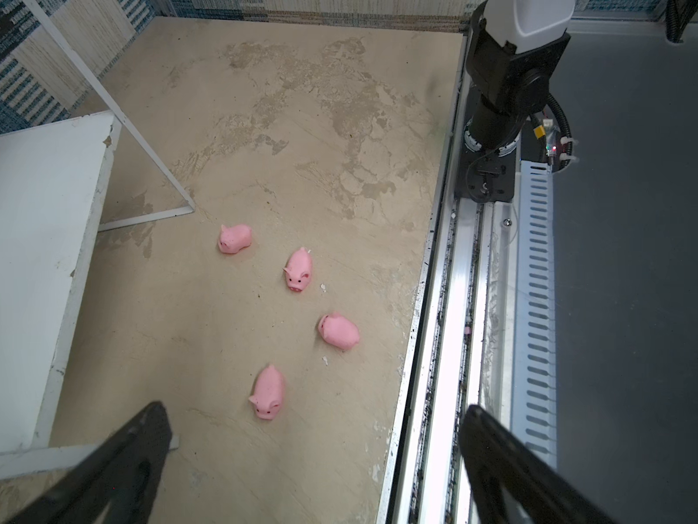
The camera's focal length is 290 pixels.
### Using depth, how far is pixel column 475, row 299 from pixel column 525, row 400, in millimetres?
101mm

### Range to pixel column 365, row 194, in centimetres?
42cm

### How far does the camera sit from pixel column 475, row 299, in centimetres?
36cm

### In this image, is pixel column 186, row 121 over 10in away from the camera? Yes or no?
yes

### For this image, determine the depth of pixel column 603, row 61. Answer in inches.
20in

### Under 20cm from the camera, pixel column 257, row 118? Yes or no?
no

